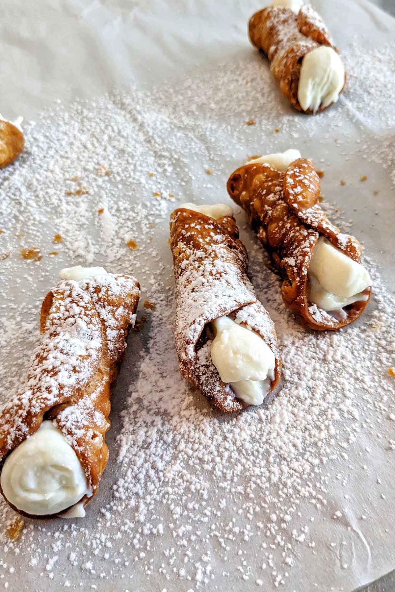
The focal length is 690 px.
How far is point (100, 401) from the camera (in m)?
0.30
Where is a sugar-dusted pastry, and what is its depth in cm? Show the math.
Position in the image: (220, 310)
Edges: (193, 204), (243, 408)
Span in pixels = √((243 - 193)² + (408 - 204)²) = 210 px
Real span ≈ 9.5 cm
Depth = focal length × real span / span in pixels = 690 × 9.5 / 210 = 31.2 cm
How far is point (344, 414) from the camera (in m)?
0.31
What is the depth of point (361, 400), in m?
0.31
